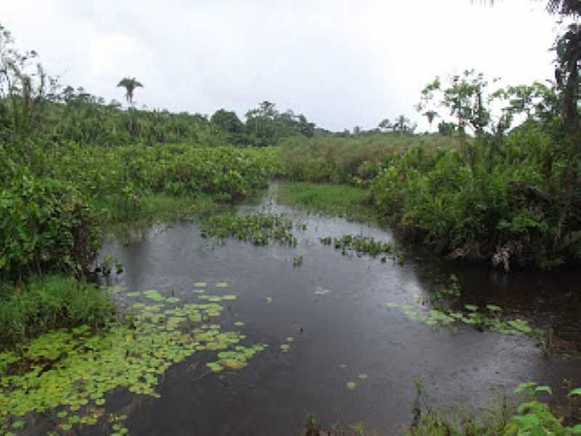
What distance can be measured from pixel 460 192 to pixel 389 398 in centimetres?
559

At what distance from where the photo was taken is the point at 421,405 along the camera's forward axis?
4.44m

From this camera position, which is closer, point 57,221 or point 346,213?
point 57,221

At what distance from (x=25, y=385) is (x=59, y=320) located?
1382 millimetres

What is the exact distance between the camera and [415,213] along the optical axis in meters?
10.1

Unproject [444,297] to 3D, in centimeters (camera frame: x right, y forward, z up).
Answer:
(243, 727, -125)

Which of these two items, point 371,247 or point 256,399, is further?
point 371,247

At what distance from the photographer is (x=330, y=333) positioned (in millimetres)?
5969

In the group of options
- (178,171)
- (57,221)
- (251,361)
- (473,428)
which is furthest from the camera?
(178,171)

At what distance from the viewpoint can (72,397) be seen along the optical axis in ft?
14.0

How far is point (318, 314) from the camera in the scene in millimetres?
6535

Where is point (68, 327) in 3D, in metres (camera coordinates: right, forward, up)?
(-2.71, 5.64, -1.34)

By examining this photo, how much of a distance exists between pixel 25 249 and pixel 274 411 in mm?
3791

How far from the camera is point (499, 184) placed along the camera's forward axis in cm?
856

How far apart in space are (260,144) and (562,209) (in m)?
30.5

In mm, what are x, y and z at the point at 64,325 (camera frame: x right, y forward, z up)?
(-2780, 5668, -1316)

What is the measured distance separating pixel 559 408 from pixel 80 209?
20.6ft

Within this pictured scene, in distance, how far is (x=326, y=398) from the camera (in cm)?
451

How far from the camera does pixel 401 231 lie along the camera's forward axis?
1155 cm

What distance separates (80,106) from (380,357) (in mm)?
23564

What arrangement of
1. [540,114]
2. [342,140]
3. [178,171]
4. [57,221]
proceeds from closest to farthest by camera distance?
[57,221] → [540,114] → [178,171] → [342,140]

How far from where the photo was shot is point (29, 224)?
590cm

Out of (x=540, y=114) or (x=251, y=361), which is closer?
(x=251, y=361)
